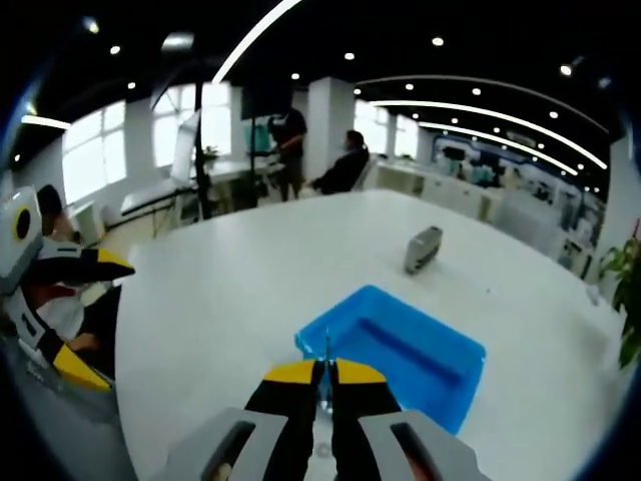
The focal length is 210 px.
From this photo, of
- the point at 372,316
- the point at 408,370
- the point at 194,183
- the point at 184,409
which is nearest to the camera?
the point at 184,409

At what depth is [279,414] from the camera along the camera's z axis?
55 mm

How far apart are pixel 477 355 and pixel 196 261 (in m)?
0.494

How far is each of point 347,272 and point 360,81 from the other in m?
4.282

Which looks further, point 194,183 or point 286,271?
point 194,183

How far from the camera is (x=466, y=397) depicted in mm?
127

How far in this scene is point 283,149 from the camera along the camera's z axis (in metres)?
2.099

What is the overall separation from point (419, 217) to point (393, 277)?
0.426 m

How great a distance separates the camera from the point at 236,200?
104.08 inches

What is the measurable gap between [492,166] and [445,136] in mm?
1591

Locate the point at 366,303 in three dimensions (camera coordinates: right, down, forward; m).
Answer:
(0.054, 0.058, 0.256)

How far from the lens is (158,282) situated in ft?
1.043

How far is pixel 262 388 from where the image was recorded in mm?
69

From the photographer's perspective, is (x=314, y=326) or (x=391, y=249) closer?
(x=314, y=326)

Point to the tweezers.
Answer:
[328, 353]

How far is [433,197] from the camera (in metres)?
2.260

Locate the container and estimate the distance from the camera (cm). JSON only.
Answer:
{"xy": [407, 351], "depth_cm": 22.5}

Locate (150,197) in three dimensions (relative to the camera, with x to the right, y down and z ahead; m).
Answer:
(-0.539, -0.183, 0.488)

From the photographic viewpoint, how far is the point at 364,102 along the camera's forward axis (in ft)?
13.151
